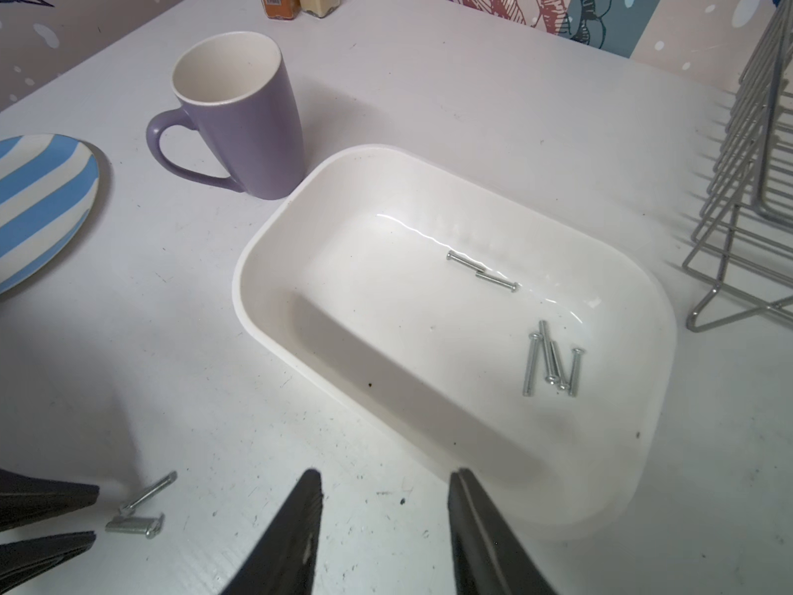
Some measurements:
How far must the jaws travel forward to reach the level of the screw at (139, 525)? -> The screw at (139, 525) is 0.063 m ahead.
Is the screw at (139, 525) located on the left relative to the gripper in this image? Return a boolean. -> True
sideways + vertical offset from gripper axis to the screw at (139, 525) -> Shift 0.154 m to the left and 0.127 m down.
